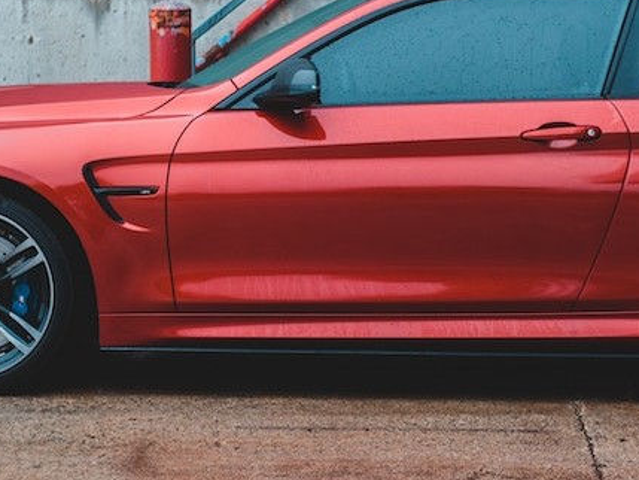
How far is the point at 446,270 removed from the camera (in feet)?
23.2

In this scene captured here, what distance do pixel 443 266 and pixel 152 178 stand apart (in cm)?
103

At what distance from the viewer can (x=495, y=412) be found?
7.17m

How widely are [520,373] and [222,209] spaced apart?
1.54m

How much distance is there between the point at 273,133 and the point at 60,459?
1420mm

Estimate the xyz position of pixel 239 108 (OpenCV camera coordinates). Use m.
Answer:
(-0.28, -0.45, 7.20)

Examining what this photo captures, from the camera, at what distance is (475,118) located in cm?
709

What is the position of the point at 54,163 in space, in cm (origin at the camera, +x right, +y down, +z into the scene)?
(-90, -26, 716)

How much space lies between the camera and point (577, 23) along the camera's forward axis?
7.22m

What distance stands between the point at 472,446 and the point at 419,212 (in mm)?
878

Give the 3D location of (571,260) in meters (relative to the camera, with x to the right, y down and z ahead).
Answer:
(0.85, 0.07, 7.02)

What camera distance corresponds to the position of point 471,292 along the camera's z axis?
7.06 meters

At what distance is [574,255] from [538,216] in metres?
0.18

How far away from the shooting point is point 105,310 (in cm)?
718

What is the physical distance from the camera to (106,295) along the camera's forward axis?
282 inches

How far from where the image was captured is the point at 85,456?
6.40 m

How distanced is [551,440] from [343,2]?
6.05 feet

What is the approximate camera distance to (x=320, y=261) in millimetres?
7085
